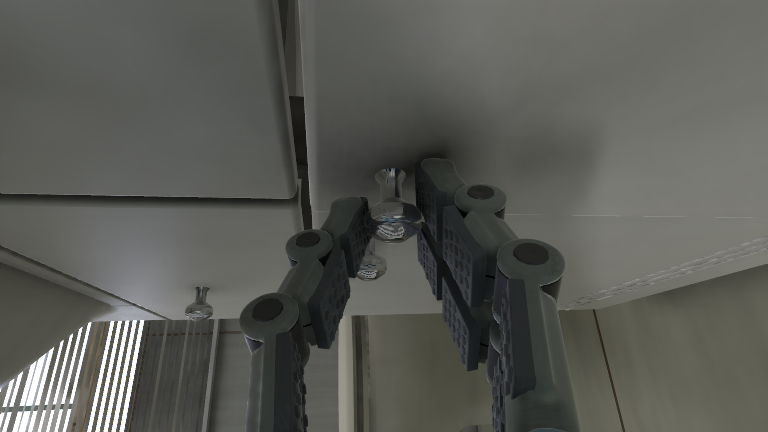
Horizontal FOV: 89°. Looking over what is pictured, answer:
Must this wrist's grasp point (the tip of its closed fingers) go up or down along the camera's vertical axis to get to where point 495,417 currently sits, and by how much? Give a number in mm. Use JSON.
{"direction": "down", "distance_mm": 44}

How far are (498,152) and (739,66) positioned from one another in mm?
67

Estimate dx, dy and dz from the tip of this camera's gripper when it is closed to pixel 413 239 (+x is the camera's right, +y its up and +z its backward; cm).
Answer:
(1.4, -1.0, -9.1)

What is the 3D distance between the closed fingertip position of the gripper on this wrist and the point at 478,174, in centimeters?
3.9

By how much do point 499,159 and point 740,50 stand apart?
0.07m

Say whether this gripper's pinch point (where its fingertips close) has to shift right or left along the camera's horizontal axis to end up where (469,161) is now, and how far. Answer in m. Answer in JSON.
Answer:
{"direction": "right", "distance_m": 0.028}

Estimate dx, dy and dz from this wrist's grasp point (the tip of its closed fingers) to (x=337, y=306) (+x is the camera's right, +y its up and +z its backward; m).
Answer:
(-0.017, -0.023, 0.030)

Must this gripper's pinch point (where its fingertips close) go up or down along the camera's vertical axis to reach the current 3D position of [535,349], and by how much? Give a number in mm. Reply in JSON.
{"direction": "down", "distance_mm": 20}

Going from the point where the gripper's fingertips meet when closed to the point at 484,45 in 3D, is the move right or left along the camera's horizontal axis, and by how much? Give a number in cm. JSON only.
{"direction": "right", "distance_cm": 2.1}

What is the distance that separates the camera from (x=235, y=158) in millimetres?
144

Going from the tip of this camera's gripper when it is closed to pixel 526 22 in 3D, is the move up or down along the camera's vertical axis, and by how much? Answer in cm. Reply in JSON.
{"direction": "up", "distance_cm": 4.7}

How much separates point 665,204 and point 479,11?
158mm

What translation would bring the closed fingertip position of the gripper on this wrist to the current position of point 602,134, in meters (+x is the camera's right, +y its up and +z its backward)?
(0.070, 0.031, 0.014)

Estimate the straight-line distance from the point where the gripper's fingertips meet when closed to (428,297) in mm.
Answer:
278

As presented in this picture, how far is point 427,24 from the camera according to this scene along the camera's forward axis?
0.290 feet

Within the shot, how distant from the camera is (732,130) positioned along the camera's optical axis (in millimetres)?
134

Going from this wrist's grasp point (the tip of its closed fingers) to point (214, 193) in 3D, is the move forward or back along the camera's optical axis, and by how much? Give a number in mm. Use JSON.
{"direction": "forward", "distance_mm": 24}

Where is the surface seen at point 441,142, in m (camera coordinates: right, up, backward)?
(0.019, 0.024, -0.132)

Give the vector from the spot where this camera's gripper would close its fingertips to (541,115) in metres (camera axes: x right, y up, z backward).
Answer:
(0.045, 0.034, 0.025)

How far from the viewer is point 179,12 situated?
3.45 inches
